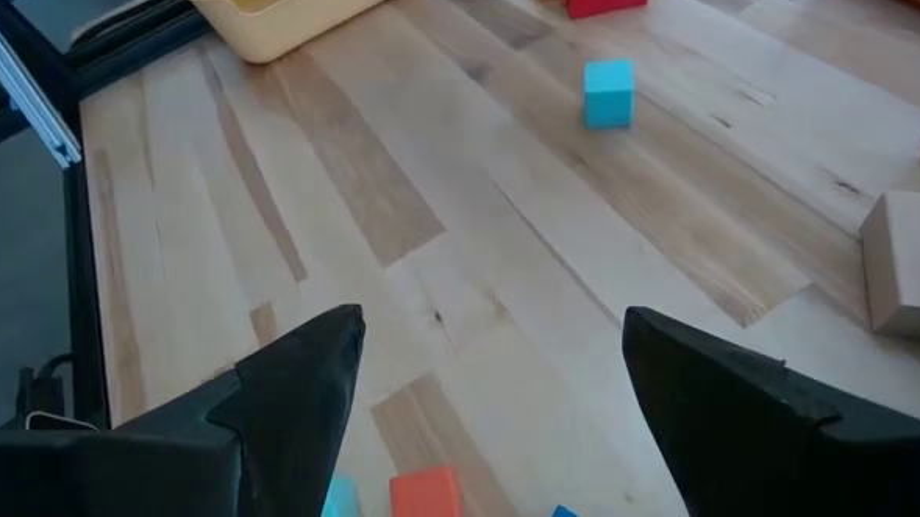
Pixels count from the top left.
### If the image were flipped left-to-right, on which side of the orange block at pixel (x=424, y=491) would the blue block at pixel (x=611, y=89) be, left or right?
left

### To get closer to the blue block at pixel (x=611, y=89), which way should the gripper slide sideways in the camera's view, left or right?
right

### Ranking the objects by how close they appear to the image's bottom edge, closest first, does the orange block at pixel (x=424, y=491) rank above the blue block at pixel (x=611, y=89)?
yes

